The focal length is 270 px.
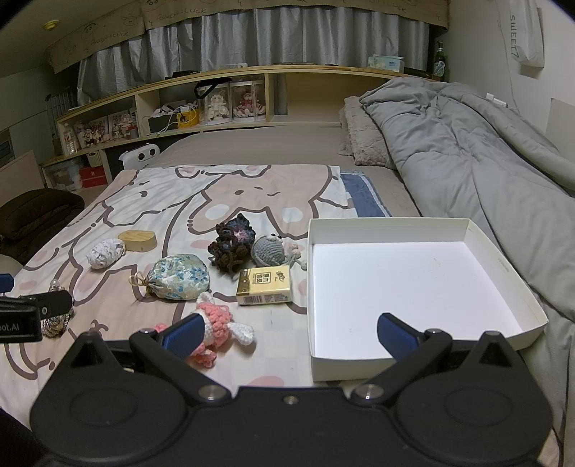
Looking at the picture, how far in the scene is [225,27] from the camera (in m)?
1.163

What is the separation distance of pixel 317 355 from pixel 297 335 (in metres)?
0.038

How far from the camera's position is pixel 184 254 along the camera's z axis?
1.318ft

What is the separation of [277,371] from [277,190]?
0.459 metres

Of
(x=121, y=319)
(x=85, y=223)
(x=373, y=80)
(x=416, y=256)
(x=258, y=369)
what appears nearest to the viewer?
(x=258, y=369)

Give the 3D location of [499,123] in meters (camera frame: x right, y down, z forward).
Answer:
(0.649, -0.353, 0.578)

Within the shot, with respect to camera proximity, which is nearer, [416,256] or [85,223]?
[416,256]

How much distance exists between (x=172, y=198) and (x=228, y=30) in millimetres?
1216

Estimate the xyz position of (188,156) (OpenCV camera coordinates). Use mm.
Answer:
(-371, -289, 924)

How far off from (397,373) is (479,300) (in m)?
0.378

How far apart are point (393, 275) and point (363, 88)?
4.195ft

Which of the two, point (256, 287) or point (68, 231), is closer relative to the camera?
point (256, 287)

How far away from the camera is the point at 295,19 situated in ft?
3.719

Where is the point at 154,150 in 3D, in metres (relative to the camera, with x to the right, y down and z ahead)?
(-0.691, -0.438, 1.219)

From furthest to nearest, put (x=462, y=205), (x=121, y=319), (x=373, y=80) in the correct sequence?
(x=373, y=80) → (x=462, y=205) → (x=121, y=319)

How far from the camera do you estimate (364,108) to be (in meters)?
0.906

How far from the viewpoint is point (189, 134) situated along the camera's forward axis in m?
1.279

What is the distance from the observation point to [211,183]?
2.261 feet

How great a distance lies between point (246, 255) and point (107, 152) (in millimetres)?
1467

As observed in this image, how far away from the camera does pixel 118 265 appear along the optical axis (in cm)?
41.7

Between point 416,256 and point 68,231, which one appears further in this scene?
point 68,231

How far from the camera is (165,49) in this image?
1226mm

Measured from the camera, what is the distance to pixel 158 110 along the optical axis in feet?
4.226
